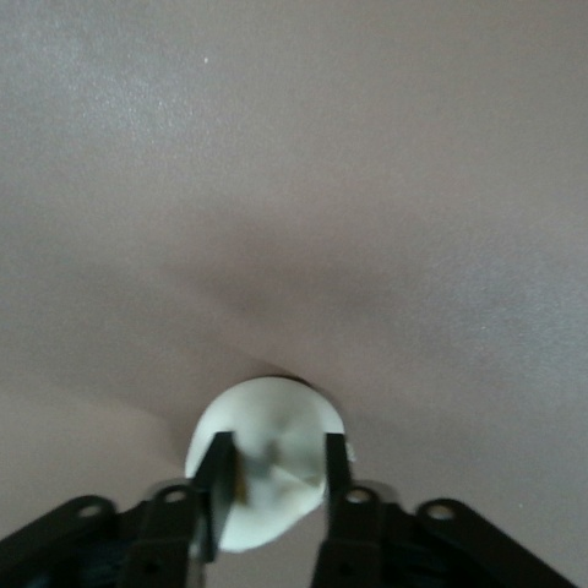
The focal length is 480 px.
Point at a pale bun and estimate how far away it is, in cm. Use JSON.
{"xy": [266, 429], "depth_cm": 15.5}
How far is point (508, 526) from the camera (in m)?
0.207
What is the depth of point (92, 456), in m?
0.187
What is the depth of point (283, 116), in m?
0.163
